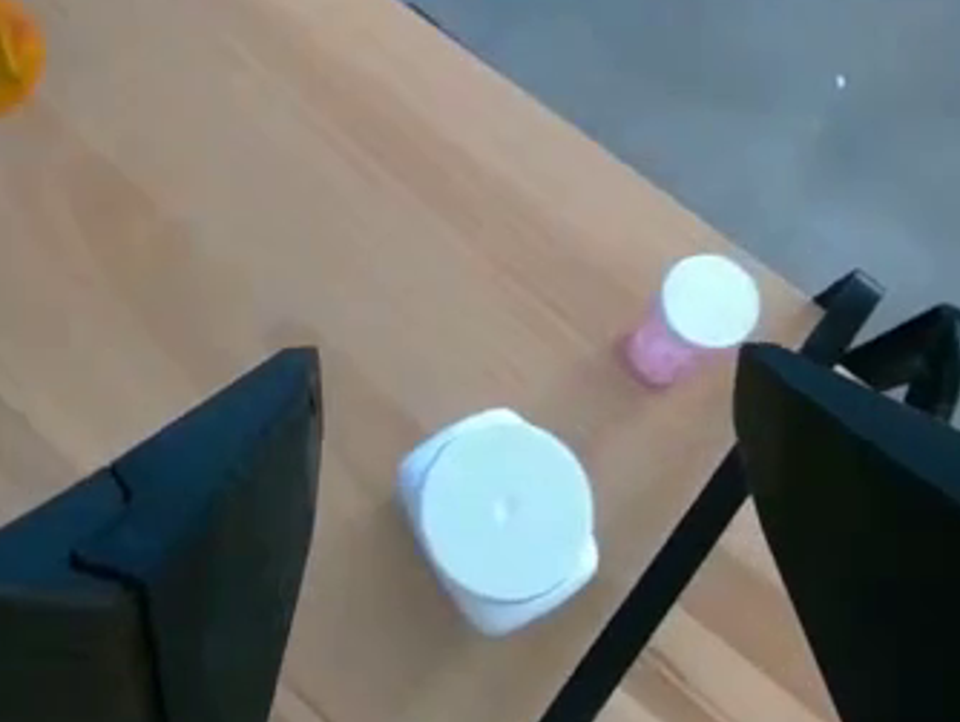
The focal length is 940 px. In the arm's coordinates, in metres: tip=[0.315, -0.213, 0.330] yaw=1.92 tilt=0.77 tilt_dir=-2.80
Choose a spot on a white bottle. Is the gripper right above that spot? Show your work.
White bottle: pixel (501, 519)
Going straight down, the gripper lands at: (500, 503)
Gap right in the image ≈ 0.001 m
Gap up in the image ≈ -0.004 m
Image right, in the arm's axes = (cos(yaw), sin(yaw)) = (cos(1.92), sin(1.92)) = (-0.342, 0.940)
Image up, in the arm's axes = (-sin(yaw), cos(yaw)) = (-0.940, -0.342)
Move = gap right · image right + gap up · image up = 0.001 · (-0.342, 0.940) + (-0.004) · (-0.940, -0.342) = (0.003, 0.002) m
New position = tip + move = (0.315, -0.213) + (0.003, 0.002) = (0.318, -0.211) m
Length of the move = √(0.003² + 0.002²) = 0.004 m
Lined up (within 0.02 m)? 0.004 < 0.02, so yes
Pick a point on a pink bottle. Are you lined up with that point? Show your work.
Pink bottle: pixel (691, 317)
Going straight down, the gripper lands at: (500, 503)
Gap right in the image ≈ 0.054 m
Gap up in the image ≈ 0.051 m
Image right, in the arm's axes = (cos(yaw), sin(yaw)) = (cos(1.92), sin(1.92)) = (-0.342, 0.940)
Image up, in the arm's axes = (-sin(yaw), cos(yaw)) = (-0.940, -0.342)
Move = gap right · image right + gap up · image up = 0.054 · (-0.342, 0.940) + 0.051 · (-0.940, -0.342) = (-0.066, 0.033) m
New position = tip + move = (0.315, -0.213) + (-0.066, 0.033) = (0.249, -0.180) m
Length of the move = √((-0.066)² + 0.033²) = 0.074 m
Lined up (within 0.02 m)? 0.074 ≥ 0.02, so no
